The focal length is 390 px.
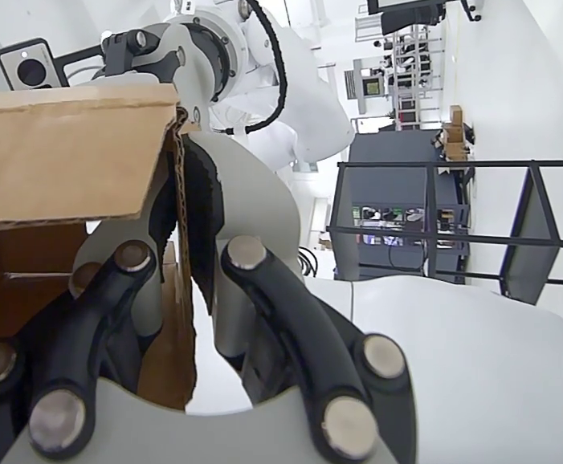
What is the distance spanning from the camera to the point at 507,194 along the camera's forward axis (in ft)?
13.18

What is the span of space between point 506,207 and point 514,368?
164.82 inches

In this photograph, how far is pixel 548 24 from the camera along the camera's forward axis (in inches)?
17.03

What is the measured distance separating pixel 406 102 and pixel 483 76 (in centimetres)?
251.6

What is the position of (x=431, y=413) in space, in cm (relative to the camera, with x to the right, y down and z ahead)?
(11.6, 14.5, 35.4)

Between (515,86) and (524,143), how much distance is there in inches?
21.03

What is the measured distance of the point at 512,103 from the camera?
11.115ft

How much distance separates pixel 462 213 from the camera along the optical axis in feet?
18.61

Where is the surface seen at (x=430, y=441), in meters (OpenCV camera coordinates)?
(0.111, 0.161, 0.343)

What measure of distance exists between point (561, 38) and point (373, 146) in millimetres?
5300

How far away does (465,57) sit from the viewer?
5048mm

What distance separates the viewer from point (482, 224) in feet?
16.51

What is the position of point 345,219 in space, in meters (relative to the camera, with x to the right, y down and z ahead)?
(0.256, -0.048, 1.731)

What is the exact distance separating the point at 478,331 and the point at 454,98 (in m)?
6.41

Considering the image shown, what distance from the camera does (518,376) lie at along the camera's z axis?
36.9cm

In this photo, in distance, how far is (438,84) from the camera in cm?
646.0

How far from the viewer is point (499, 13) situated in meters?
3.54
